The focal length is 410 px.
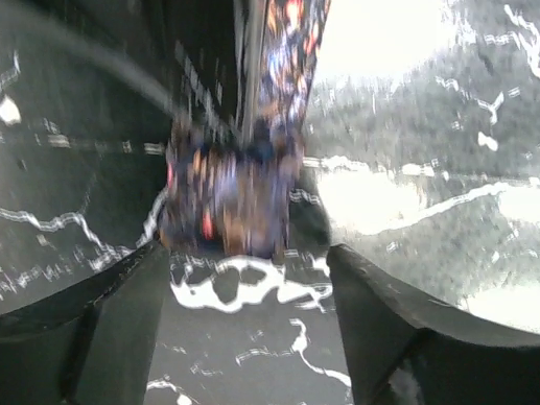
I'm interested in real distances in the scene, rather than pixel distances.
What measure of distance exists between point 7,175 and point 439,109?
15.1 centimetres

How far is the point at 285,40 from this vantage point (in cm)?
12.3

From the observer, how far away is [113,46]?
0.093 m

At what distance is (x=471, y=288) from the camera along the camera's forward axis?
17.6cm

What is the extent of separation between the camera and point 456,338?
0.222 feet

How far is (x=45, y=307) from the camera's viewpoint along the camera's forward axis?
81mm

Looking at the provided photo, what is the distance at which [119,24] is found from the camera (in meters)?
0.086

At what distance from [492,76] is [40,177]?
0.160 meters

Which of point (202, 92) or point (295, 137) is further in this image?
point (295, 137)

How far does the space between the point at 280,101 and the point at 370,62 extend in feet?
0.110

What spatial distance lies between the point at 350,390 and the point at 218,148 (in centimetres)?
13.5

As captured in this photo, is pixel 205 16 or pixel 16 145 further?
pixel 16 145

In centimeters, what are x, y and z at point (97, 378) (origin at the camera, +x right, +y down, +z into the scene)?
(-3.5, 3.6, 8.2)

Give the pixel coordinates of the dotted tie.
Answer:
(233,201)

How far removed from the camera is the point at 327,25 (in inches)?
5.13

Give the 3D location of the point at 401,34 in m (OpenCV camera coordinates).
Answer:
(0.043, -0.055, 0.134)

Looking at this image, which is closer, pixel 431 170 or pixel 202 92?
pixel 202 92

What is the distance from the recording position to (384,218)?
0.158 metres
